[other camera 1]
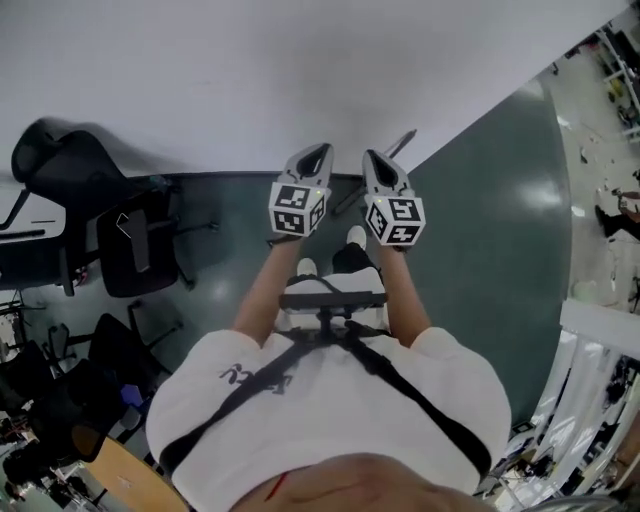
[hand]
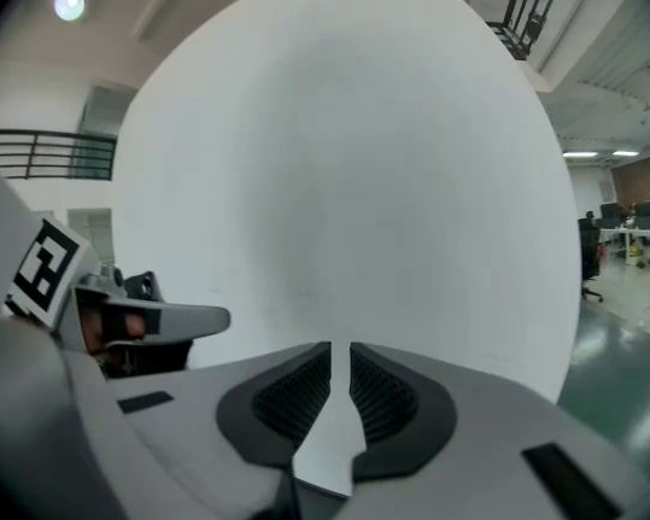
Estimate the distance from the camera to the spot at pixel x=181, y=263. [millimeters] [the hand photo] 599 mm.
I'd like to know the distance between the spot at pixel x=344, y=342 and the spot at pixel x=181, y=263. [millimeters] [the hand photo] 654 mm.
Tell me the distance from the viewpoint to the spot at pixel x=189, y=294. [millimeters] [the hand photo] 597 mm.
